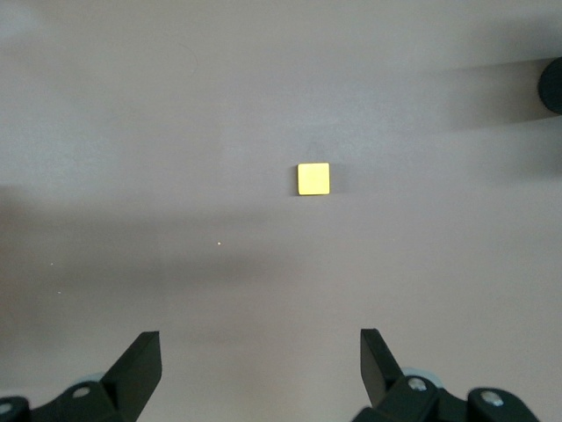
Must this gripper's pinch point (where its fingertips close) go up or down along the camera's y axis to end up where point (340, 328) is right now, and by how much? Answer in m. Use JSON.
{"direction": "down", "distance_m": 0.154}

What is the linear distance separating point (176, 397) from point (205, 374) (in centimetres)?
7.7

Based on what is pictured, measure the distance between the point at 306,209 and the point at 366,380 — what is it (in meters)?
0.467

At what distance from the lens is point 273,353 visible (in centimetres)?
63.6

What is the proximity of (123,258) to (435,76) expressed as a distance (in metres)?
0.631

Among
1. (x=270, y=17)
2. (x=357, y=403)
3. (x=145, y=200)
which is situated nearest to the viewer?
(x=270, y=17)

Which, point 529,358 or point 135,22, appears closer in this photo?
point 135,22

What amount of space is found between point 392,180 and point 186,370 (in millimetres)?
519

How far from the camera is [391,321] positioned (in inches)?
24.51

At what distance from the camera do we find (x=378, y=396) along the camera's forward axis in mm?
125

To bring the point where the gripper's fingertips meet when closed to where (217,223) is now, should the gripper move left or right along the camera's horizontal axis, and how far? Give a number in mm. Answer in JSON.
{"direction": "left", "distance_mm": 106}

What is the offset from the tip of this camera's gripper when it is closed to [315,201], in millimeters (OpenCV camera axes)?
(67, -78, 432)

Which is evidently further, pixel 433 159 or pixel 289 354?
pixel 289 354

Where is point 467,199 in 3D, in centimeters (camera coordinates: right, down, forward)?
(32.1, -2.3, 58.9)

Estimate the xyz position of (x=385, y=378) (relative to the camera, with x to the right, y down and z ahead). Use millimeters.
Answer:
(35, 57, 115)

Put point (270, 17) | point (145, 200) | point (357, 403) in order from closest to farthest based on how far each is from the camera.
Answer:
point (270, 17) < point (145, 200) < point (357, 403)

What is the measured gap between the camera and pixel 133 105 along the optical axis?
0.579 m

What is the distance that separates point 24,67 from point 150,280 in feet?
1.391

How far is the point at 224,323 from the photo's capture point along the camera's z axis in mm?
630

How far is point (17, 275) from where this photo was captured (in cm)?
62.5

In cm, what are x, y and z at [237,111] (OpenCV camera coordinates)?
(-7.8, -17.2, 57.7)

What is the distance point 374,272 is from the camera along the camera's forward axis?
61.1 cm

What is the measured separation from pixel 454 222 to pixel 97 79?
26.19 inches

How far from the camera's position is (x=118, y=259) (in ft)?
2.025

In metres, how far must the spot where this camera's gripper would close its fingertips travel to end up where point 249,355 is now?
0.521

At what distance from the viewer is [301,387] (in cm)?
64.5
